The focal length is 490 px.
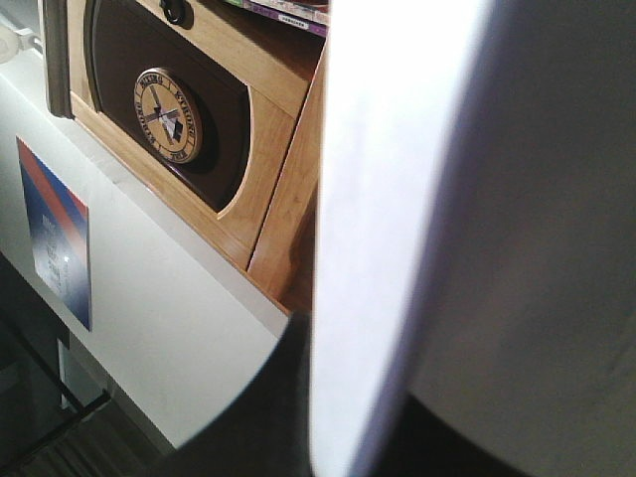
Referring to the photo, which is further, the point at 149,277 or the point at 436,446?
the point at 149,277

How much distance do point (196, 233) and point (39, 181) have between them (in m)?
0.582

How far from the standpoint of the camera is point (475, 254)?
0.239 meters

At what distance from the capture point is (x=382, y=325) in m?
0.062

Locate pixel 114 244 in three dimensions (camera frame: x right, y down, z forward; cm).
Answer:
(-46.3, 4.8, 111.8)

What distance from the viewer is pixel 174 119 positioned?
0.797 meters

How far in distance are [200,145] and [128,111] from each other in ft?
0.634

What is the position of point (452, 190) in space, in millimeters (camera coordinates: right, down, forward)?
(19, -5, 71)

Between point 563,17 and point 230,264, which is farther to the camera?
point 230,264

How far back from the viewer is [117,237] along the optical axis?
3.589 feet

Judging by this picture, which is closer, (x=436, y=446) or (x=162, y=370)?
(x=436, y=446)

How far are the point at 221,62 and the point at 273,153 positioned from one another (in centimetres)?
14.1

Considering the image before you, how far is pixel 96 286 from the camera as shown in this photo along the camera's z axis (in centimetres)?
130.8

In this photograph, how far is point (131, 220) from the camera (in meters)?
1.024

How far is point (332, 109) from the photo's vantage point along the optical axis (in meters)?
0.063

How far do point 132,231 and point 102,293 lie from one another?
1.175 feet

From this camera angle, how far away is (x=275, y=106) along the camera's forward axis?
25.35 inches

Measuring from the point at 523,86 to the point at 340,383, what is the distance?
0.190 m

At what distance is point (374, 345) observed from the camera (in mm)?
64

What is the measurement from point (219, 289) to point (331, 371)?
2.897ft

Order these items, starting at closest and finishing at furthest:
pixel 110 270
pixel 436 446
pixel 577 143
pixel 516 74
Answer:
pixel 436 446 < pixel 516 74 < pixel 577 143 < pixel 110 270

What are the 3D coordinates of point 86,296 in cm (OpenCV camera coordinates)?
(-65.6, 20.5, 139.7)

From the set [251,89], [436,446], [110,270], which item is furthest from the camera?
[110,270]
